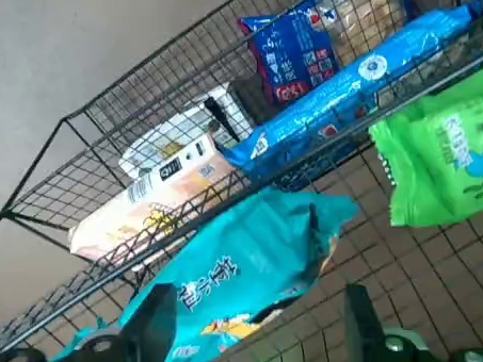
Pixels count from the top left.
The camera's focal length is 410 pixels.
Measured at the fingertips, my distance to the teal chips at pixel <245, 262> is 18 millimeters.
